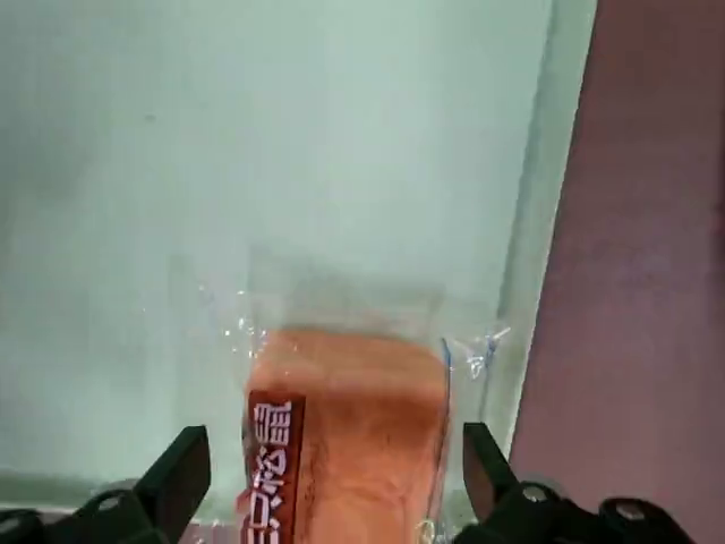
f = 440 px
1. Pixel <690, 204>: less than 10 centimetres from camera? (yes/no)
No.
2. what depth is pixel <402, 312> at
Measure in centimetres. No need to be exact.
Approximately 19 centimetres.
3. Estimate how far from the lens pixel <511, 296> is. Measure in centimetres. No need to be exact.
Approximately 19 centimetres.
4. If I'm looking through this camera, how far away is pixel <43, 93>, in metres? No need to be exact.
Approximately 0.17 metres.
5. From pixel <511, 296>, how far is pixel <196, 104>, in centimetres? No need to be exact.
Approximately 16 centimetres.
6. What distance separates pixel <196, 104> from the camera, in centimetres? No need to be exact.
Approximately 18 centimetres.
